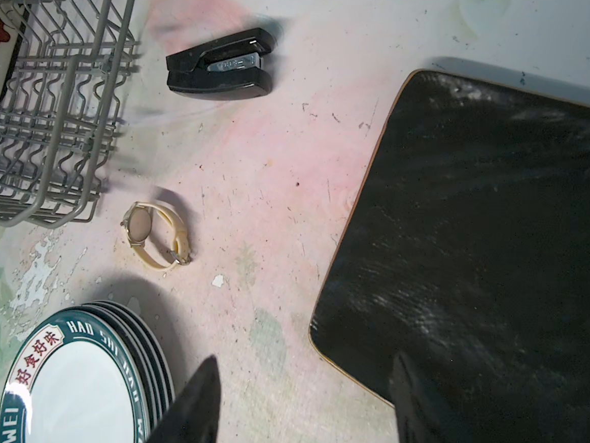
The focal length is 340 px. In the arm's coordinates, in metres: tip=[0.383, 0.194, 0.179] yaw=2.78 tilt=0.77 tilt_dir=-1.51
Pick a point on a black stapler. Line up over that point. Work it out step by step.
Black stapler: at (214, 71)
Where the gripper would land: (382, 304)
Gap right in the image ≈ -0.135 m
Gap up in the image ≈ 0.176 m
Image right, in the arm's axes = (cos(yaw), sin(yaw)) = (cos(2.78), sin(2.78)) = (-0.935, 0.354)
Image up, in the arm's axes = (-sin(yaw), cos(yaw)) = (-0.354, -0.935)
Move = gap right × image right + gap up × image up = -0.135 × (-0.935, 0.354) + 0.176 × (-0.354, -0.935) = (0.064, -0.212) m
Goal = tip + move = (0.383, 0.194) + (0.064, -0.212) = (0.447, -0.018) m
Length of the move = √(0.064² + (-0.212)²) = 0.221 m
Lined up already (within 0.02 m)? 0.221 ≥ 0.02, so no
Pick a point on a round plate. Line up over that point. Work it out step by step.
Round plate: at (72, 390)
Where the gripper would land: (382, 304)
Gap right in the image ≈ -0.277 m
Gap up in the image ≈ -0.084 m
Image right, in the arm's axes = (cos(yaw), sin(yaw)) = (cos(2.78), sin(2.78)) = (-0.935, 0.354)
Image up, in the arm's axes = (-sin(yaw), cos(yaw)) = (-0.354, -0.935)
Move = gap right × image right + gap up × image up = -0.277 × (-0.935, 0.354) + (-0.084) × (-0.354, -0.935) = (0.289, -0.020) m
Goal = tip + move = (0.383, 0.194) + (0.289, -0.020) = (0.672, 0.174) m
Length of the move = √(0.289² + (-0.020)²) = 0.290 m
Lined up already (within 0.02 m)? 0.290 ≥ 0.02, so no
